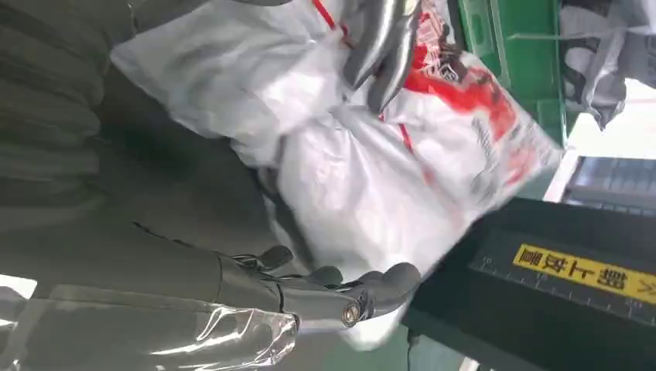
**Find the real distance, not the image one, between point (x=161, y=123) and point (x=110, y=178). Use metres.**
about 0.039 m

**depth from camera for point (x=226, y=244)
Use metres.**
about 0.225 m

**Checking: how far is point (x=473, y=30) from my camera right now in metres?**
about 0.332 m

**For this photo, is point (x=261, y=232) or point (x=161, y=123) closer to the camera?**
point (x=161, y=123)

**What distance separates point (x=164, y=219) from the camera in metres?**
about 0.196 m

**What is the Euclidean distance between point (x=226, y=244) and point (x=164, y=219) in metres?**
about 0.045 m

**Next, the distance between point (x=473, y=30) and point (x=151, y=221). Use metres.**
about 0.335 m

